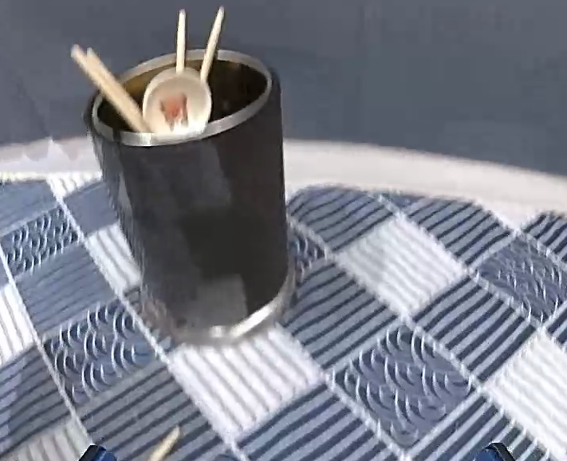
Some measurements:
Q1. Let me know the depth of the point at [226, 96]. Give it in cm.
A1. 29.6 cm.

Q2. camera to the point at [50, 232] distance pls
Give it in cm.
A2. About 41.3 cm from the camera.

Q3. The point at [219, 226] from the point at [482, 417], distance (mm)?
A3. Looks like 200 mm.

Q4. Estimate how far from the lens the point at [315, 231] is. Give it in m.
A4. I'd say 0.396 m.

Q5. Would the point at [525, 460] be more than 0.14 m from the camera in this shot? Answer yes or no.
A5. Yes.

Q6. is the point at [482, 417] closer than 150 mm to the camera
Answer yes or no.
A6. No.

